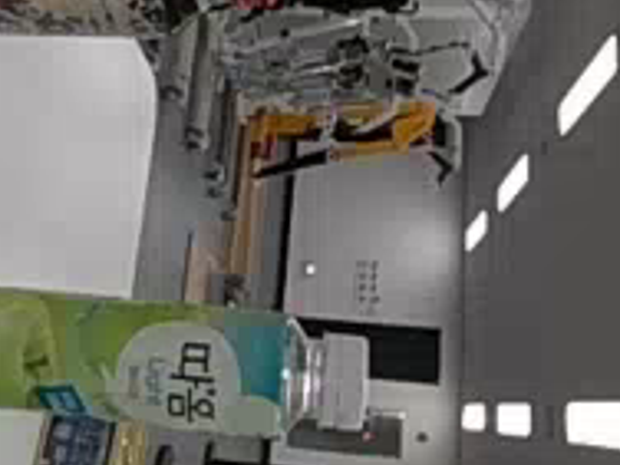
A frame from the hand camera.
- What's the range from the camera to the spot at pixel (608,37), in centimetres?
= 523
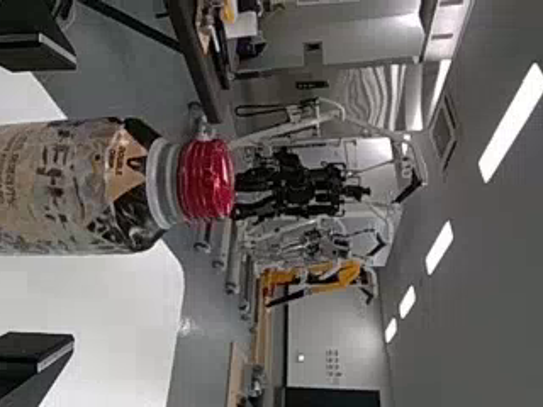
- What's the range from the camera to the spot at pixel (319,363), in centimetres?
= 913
